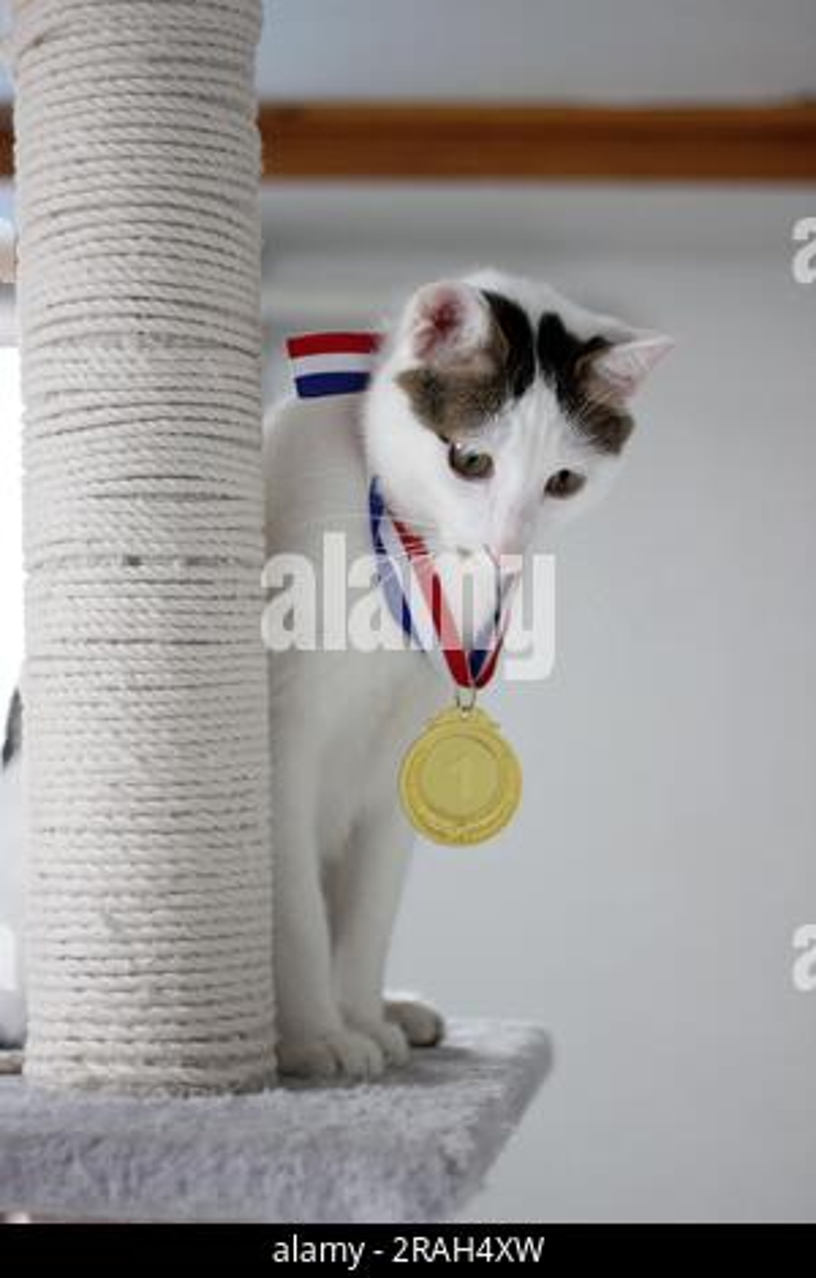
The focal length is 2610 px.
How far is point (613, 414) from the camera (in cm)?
91.9
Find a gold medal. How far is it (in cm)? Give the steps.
Position in the image: (461, 779)
Endpoints: (455, 841), (471, 705)
Span in the image = √((471 − 455)² + (841 − 705)²) = 137 px
True span ≈ 4.7 cm
Distance from the camera = focal length × true span / span in the image = 2610 × 4.7 / 137 = 89.5 cm
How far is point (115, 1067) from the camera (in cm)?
84.0
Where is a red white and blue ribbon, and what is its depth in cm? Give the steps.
Position in the image: (431, 599)
Endpoints: (368, 493), (488, 681)
Span in the image = √((488 − 368)² + (681 − 493)²) = 223 px
True span ≈ 7.7 cm
Distance from the camera = focal length × true span / span in the image = 2610 × 7.7 / 223 = 90.1 cm
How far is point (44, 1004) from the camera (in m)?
0.854
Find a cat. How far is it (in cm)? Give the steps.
Position in the image: (346, 719)
Endpoints: (281, 1067), (510, 278)
Span in the image = √((510 − 281)² + (1067 − 278)²) = 822 px
True span ≈ 28.4 cm
Distance from the camera = focal length × true span / span in the image = 2610 × 28.4 / 822 = 90.2 cm
